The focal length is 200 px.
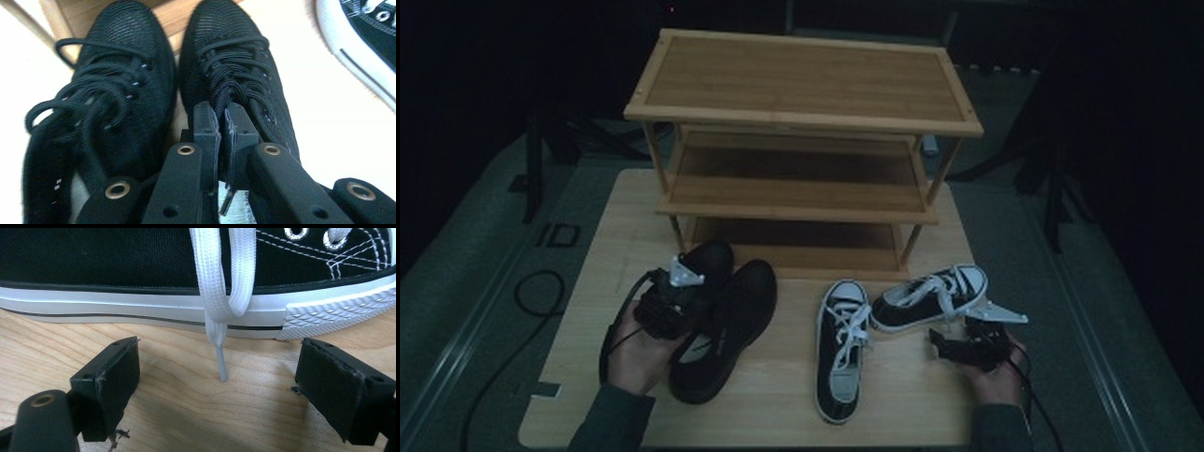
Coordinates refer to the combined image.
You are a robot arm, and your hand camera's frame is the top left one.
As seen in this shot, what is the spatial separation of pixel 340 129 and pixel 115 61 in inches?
8.97

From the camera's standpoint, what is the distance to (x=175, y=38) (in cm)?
24.9

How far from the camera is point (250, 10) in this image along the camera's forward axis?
266 millimetres

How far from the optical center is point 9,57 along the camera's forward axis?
24.9 cm

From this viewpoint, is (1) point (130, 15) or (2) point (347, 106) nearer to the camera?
(1) point (130, 15)

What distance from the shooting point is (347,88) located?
225mm

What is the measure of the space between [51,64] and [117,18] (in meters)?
0.12

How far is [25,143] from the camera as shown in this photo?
0.695 feet

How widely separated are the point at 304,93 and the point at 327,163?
7.8 centimetres

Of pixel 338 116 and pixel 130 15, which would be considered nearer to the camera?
pixel 130 15

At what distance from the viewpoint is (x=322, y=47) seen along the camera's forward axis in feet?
0.80

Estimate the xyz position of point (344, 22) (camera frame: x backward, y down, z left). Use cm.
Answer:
(-22.0, -9.9, -16.0)

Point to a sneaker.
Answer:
[364, 42]

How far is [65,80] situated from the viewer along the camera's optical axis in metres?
0.24

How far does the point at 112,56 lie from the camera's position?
0.17 m

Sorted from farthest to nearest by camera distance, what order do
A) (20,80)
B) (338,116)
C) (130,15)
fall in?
1. (20,80)
2. (338,116)
3. (130,15)

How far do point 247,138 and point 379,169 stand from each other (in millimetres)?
198

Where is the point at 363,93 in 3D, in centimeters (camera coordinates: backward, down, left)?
(-22.3, -2.0, -18.2)
